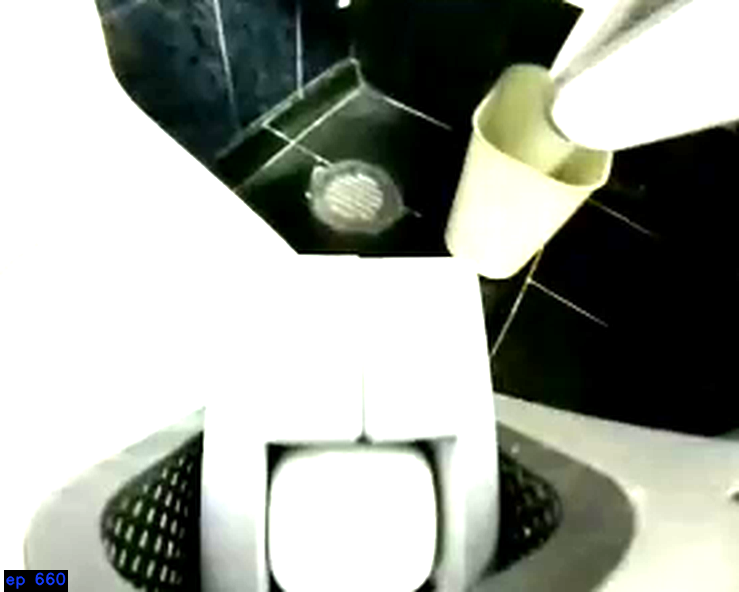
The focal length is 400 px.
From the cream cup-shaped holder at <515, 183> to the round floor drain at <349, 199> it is 40.1 cm.
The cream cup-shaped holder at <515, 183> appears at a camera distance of 53.8 cm.
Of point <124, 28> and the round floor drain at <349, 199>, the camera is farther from the round floor drain at <349, 199>.
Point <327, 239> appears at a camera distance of 80.5 cm.
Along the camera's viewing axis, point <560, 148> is 70.6 cm out.
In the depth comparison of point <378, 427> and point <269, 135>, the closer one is point <378, 427>.
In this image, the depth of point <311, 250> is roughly 79.4 cm.
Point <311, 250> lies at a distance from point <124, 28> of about 52.5 cm.
